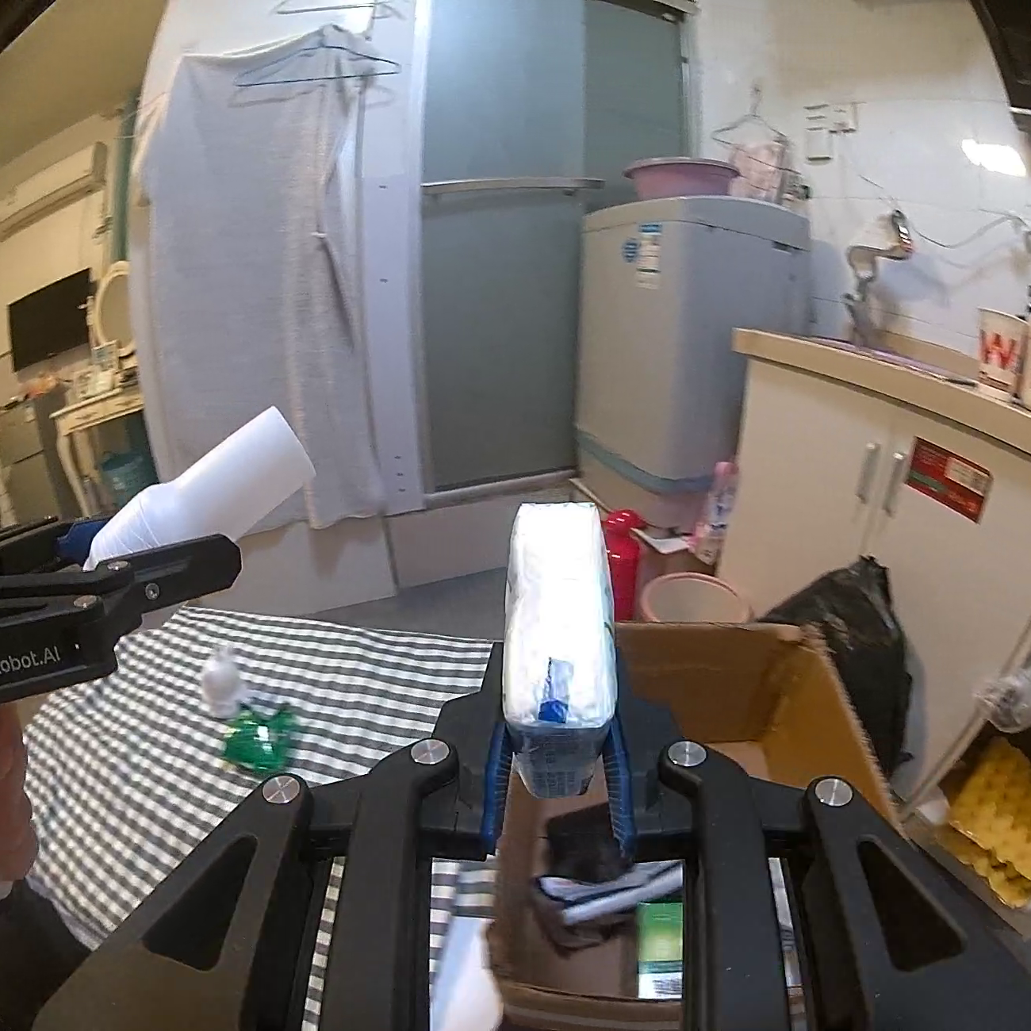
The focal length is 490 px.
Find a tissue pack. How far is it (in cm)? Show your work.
Pixel: (557, 618)
Endpoints: (504, 651), (615, 651)
Size in the image = 615 - 504 = 111 px
True size: about 2.0 cm
Depth = focal length * true size / size in the image = 490 * 2.0 / 111 = 8.8 cm
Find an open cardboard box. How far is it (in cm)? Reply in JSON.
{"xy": [778, 699], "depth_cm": 38.5}
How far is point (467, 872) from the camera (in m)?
0.276
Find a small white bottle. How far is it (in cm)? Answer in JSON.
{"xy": [224, 680], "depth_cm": 37.0}
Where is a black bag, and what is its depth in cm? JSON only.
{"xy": [860, 625], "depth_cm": 64.3}
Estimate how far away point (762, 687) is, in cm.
38.6
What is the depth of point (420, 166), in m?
0.958
